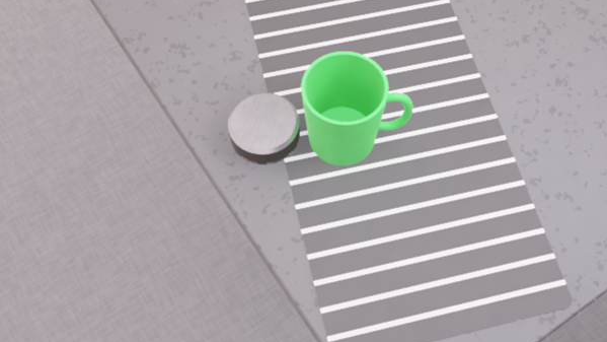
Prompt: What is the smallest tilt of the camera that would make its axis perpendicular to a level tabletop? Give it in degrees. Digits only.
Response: 27

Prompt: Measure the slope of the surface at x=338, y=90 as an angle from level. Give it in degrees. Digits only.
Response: 86

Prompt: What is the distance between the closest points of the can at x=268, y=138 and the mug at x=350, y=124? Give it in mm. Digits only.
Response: 9

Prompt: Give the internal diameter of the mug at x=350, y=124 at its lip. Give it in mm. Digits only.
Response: 88

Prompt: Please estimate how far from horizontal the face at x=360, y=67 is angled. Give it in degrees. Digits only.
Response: 87

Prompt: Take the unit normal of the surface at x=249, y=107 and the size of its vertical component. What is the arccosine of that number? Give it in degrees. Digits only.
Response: 0

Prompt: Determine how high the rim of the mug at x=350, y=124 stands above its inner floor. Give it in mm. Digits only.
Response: 102

